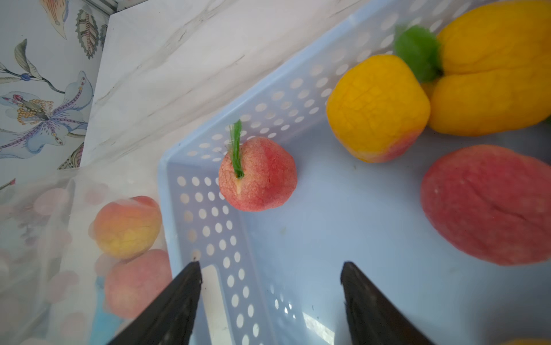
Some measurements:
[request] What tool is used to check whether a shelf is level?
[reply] A spirit level
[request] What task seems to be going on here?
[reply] The gripper seems to be moving fruit-like items into or out of a basket.
[request] In this image, which is closer: point (234, 45) or point (378, 111)?
[reply] point (378, 111)
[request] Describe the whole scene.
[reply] A pale basket with small holes in its sides sits on a light, marble-patterned surface and holds several red and yellow fruit-like items. More peach-like items lie outside it on the left, and a patterned surface shows in the upper left corner. Two dark gripper fingers reach in from the bottom.
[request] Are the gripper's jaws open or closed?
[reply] Open
[request] how far away is the red peach at (258, 175) from the camera in this shot
(Unit: metres)
[reply] 0.15 m
